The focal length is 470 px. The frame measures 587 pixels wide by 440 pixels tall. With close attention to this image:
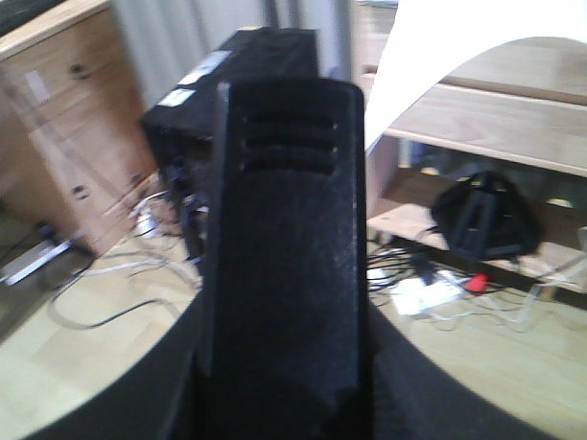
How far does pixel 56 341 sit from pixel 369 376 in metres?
1.661

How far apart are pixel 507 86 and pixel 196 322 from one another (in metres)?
1.038

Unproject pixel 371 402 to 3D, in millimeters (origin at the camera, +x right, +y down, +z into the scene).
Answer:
(14, 32, 87)

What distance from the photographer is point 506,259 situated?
125.7cm

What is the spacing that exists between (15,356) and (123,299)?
1.338 ft

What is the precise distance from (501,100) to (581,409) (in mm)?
770

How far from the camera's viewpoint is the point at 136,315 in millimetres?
1392

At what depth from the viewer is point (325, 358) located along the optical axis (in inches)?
3.51

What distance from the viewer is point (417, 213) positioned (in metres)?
1.416

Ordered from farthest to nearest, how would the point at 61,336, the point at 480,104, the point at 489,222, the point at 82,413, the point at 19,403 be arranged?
1. the point at 61,336
2. the point at 19,403
3. the point at 489,222
4. the point at 480,104
5. the point at 82,413

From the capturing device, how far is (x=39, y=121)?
126.6 centimetres

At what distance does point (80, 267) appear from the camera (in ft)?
5.085

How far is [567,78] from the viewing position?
2.994 feet

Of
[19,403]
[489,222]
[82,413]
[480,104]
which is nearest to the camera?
[82,413]

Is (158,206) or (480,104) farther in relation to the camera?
(158,206)

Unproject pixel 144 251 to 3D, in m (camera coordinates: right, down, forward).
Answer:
(-0.491, 0.104, 1.564)

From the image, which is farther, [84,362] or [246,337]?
[84,362]

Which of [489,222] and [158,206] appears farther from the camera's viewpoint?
[158,206]

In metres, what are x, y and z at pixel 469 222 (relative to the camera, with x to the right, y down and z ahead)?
(0.455, 0.006, 1.252)

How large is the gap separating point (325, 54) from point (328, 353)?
1.492 m

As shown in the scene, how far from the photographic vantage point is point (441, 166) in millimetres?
1535

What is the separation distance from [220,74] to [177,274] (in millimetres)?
633

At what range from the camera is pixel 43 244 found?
161.2 cm
